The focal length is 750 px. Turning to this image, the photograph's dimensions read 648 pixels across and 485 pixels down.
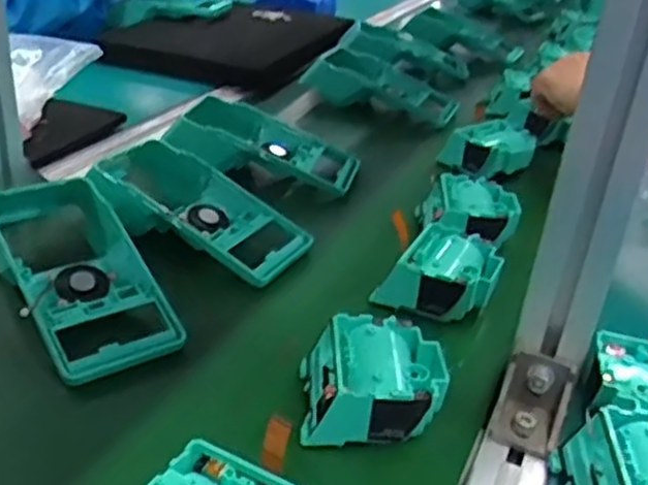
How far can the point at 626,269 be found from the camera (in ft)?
2.107

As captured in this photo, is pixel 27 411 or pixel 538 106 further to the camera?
pixel 538 106

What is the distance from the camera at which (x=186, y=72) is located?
0.949 metres

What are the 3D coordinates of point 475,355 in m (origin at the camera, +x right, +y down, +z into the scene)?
(0.109, 0.081, 0.539)

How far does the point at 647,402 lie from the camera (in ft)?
1.337

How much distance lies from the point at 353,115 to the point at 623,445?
664 mm

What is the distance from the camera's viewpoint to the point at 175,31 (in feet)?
3.776

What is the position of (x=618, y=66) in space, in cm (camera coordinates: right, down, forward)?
(13.8, -8.3, 35.4)

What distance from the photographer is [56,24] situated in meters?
1.073

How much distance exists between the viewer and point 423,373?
0.423 meters

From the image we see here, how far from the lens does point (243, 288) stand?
1.848 feet

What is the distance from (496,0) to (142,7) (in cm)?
74.7

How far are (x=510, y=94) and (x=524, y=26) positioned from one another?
54.9 centimetres

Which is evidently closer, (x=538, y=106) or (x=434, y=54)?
(x=538, y=106)

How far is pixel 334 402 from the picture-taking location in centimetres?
40.3

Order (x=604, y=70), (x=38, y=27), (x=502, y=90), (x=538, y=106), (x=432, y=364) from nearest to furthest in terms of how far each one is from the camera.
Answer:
(x=604, y=70) → (x=432, y=364) → (x=538, y=106) → (x=502, y=90) → (x=38, y=27)

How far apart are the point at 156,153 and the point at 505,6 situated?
1.044m

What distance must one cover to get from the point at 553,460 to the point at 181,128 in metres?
0.446

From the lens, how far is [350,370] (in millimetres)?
417

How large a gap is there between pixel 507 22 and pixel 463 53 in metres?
0.311

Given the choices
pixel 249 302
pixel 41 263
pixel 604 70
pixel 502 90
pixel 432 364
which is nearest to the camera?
pixel 604 70

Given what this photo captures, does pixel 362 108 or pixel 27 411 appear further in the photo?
pixel 362 108

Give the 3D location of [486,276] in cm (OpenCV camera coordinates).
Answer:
(11.6, 2.4, 53.8)
